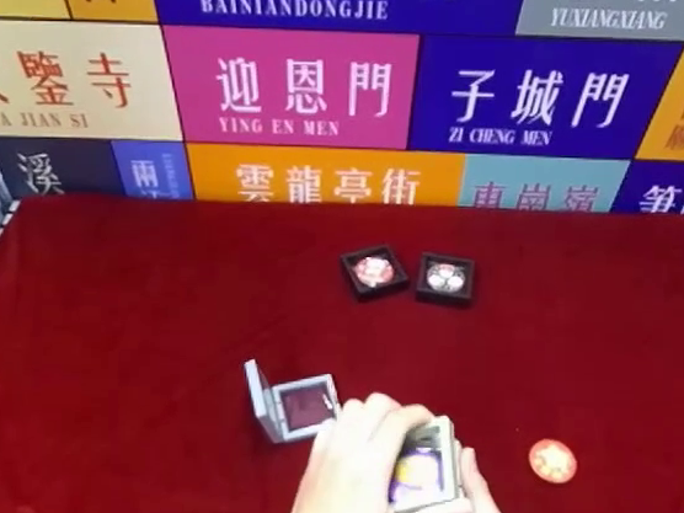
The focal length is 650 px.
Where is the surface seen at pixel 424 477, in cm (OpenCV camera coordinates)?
(6.0, 16.2, 46.2)

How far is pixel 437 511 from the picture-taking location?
0.421 meters

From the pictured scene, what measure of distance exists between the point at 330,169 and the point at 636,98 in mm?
406

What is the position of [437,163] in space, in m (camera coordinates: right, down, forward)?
(0.133, -0.128, 0.925)

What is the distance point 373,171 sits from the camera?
938mm

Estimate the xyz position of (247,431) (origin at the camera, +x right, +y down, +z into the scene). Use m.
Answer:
(-0.102, 0.189, 0.684)

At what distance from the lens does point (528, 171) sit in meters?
0.939

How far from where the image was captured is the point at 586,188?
0.950m

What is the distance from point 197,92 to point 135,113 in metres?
0.093

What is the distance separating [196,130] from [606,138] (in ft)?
1.808

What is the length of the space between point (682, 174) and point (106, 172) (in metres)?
0.823

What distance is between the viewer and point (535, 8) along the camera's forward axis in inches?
30.10

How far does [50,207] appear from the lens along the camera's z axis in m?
0.947

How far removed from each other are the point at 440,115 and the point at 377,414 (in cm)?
51.9

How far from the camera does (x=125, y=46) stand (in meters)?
0.821

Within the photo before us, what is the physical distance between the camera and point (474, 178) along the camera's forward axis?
94.5 cm

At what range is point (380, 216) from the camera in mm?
946
